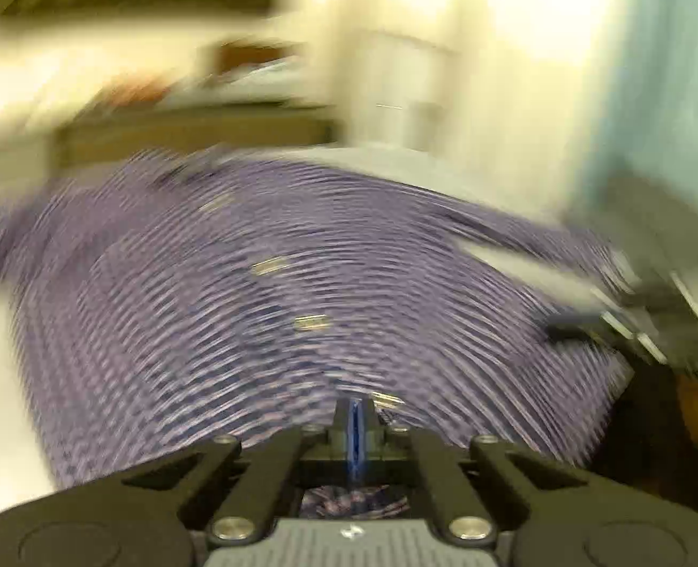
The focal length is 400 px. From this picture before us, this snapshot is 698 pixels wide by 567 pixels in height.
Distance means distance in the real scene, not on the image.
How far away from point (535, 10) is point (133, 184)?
1.797 meters

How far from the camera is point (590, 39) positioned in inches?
48.14

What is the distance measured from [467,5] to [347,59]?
703 millimetres

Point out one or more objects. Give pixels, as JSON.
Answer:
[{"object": "purple checked shirt", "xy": [255, 297]}]

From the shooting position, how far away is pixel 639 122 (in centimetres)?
122.3

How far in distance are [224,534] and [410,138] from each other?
204.9 centimetres

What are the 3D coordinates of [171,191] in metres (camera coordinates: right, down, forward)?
(-0.211, -0.113, 0.438)

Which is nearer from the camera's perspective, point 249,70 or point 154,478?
point 154,478

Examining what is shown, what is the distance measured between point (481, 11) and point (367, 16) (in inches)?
24.00

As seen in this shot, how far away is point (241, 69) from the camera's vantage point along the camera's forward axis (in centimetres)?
142.8

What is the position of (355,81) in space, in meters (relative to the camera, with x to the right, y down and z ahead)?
(0.032, -1.127, 2.022)

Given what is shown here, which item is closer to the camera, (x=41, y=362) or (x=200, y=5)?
(x=41, y=362)

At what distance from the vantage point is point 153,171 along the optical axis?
488 mm

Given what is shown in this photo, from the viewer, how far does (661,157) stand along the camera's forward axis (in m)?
1.198

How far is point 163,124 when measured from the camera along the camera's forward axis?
1280 millimetres

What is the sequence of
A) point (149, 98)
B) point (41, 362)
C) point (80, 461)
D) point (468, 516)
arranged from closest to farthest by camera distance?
point (468, 516) < point (80, 461) < point (41, 362) < point (149, 98)

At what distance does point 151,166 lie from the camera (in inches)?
19.71

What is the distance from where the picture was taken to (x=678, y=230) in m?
1.088
